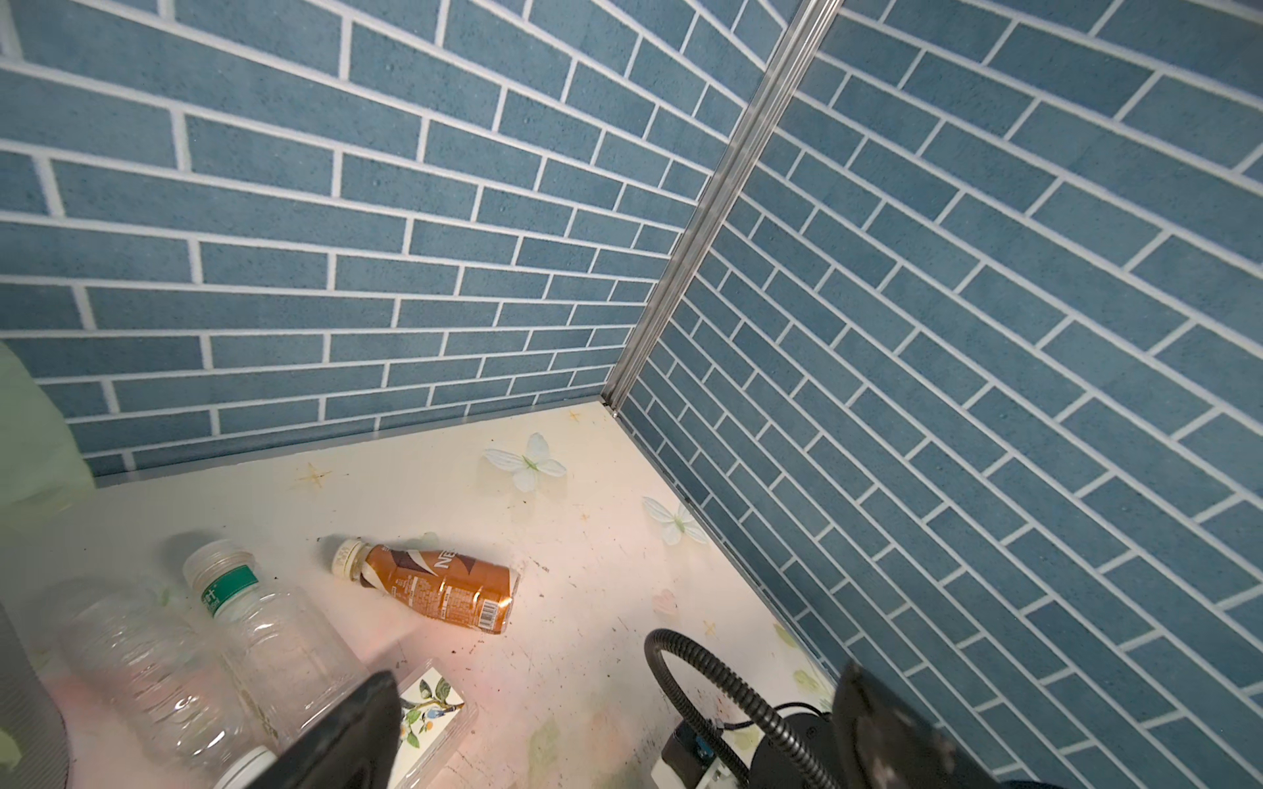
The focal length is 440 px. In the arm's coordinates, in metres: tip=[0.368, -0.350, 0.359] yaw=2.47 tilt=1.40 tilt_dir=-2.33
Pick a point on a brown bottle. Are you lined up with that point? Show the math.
Brown bottle: pixel (454, 587)
Going straight down, the gripper lands: below the picture
Offset right in the picture ≈ -0.017 m
Offset up in the picture ≈ 0.197 m
Picture right, in the arm's axes = (cos(yaw), sin(yaw)) = (cos(2.47), sin(2.47)) = (-0.783, 0.622)
Picture up, in the arm's axes = (-sin(yaw), cos(yaw)) = (-0.622, -0.783)
Move = offset right * picture right + offset up * picture up = -0.017 * (-0.783, 0.622) + 0.197 * (-0.622, -0.783) = (-0.109, -0.165) m
Target = tip + move = (0.368, -0.350) + (-0.109, -0.165) = (0.259, -0.515) m
Length of the move = sqrt((-0.109)^2 + (-0.165)^2) = 0.198 m
Lined up (within 0.02 m)? 0.198 >= 0.02, so no
